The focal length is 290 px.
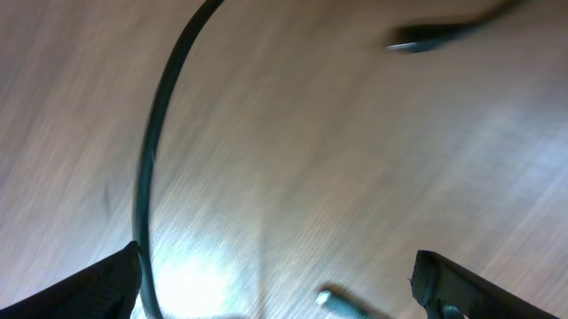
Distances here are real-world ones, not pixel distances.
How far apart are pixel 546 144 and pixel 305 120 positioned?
17.8cm

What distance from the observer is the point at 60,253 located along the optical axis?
0.816 feet

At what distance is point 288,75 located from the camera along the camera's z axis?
210 mm

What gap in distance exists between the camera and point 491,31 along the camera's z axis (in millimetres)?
197

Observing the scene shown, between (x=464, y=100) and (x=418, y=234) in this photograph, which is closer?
(x=464, y=100)

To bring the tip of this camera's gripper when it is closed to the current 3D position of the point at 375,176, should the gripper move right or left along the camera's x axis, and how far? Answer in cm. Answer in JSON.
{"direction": "right", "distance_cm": 7.3}

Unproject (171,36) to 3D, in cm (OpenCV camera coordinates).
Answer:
(-8.0, -8.9, 20.9)

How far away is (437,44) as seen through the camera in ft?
0.658

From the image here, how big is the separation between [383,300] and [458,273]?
0.193 meters

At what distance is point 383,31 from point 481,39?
68 mm

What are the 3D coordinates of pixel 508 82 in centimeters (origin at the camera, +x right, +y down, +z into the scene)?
(16.2, -5.4, 20.3)

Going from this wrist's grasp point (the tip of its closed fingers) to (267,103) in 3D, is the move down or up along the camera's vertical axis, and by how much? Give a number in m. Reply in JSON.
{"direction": "up", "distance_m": 0.076}

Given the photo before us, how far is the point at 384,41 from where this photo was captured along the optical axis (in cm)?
20.2

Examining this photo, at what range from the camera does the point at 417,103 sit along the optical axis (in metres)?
0.209

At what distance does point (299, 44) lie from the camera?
20.5 cm

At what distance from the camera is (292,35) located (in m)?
0.204

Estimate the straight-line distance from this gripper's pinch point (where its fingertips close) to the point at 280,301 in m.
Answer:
0.175

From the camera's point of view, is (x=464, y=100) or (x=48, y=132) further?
(x=48, y=132)

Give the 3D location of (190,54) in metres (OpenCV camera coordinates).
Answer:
(-0.066, -0.077, 0.210)

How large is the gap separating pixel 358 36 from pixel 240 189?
14.3cm

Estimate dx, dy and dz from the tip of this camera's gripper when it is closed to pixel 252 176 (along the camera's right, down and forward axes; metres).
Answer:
(-0.022, -0.021, 0.131)

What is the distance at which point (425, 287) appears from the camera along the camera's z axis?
90 mm

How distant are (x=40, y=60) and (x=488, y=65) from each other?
330mm

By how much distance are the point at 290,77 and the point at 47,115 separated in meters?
0.194
